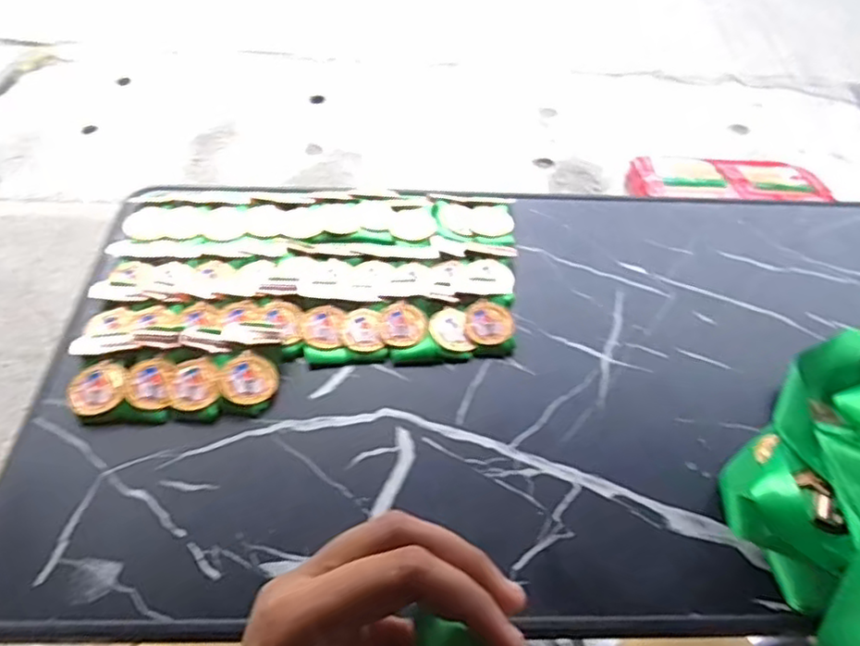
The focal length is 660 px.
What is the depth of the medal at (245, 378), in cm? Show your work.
Edges: (218, 379), (280, 379)
Real size: about 4.3 cm
Size in the image = 280 - 218 = 62 px
Distance = focal length * real size / size in the image = 660 * 4.3 / 62 = 45.8 cm
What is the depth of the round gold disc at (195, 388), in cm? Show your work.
Edges: (195, 358), (195, 411)
Real size: about 3.7 cm
Size in the image = 411 - 358 = 53 px
Distance = focal length * real size / size in the image = 660 * 3.7 / 53 = 46.1 cm
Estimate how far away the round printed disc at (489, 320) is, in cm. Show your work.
Edges: (464, 324), (514, 324)
Real size: about 3.9 cm
Size in the image = 514 - 464 = 50 px
Distance = focal length * real size / size in the image = 660 * 3.9 / 50 = 51.5 cm
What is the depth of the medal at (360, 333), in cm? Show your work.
Edges: (362, 308), (362, 353)
Real size: about 3.4 cm
Size in the image = 353 - 308 = 45 px
Distance = focal length * real size / size in the image = 660 * 3.4 / 45 = 49.9 cm
